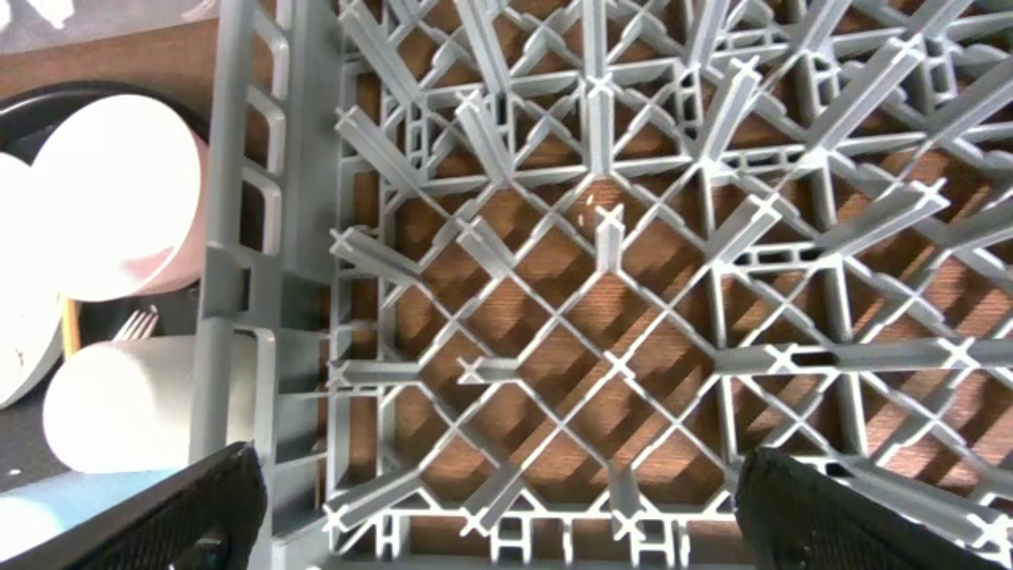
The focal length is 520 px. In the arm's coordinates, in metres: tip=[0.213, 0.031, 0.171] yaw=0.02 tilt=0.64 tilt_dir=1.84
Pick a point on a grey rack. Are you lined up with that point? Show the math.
Grey rack: at (884, 70)
Spot straight below the gripper: (565, 414)
Error right in the image: about 0.123 m
Error up in the image: about 0.128 m
Image right, in the arm's axes = (cos(yaw), sin(yaw)) = (cos(0.02), sin(0.02)) = (1.000, 0.020)
Image up, in the arm's axes = (-sin(yaw), cos(yaw)) = (-0.020, 1.000)
Move = error right * image right + error up * image up = 0.123 * (1.000, 0.020) + 0.128 * (-0.020, 1.000) = (0.120, 0.130) m
Target = tip + move = (0.213, 0.031) + (0.120, 0.130) = (0.333, 0.161) m
Length of the move = sqrt(0.120^2 + 0.130^2) = 0.177 m
Lined up (within 0.02 m)? 0.177 >= 0.02, so no
